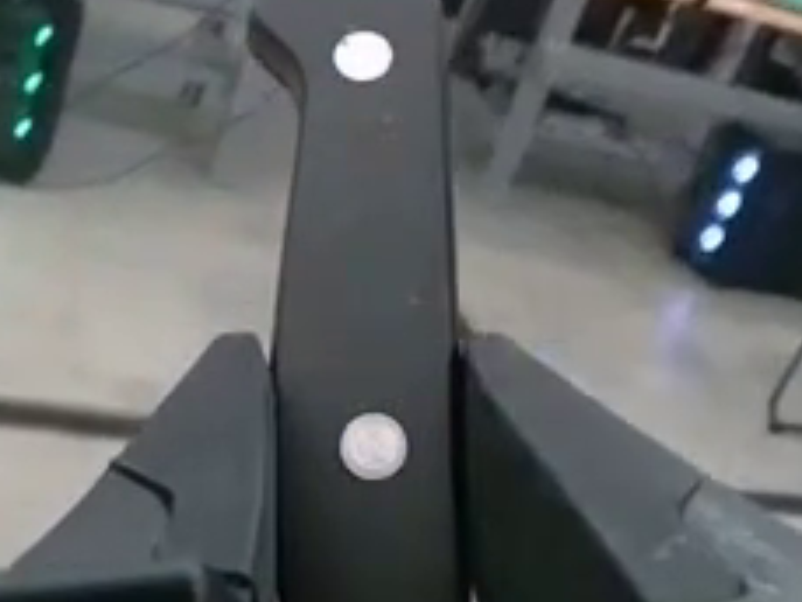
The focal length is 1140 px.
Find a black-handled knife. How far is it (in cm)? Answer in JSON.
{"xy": [362, 187], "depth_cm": 10.3}
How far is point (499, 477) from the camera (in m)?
0.085
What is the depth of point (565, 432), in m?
0.083
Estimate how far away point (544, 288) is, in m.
3.131
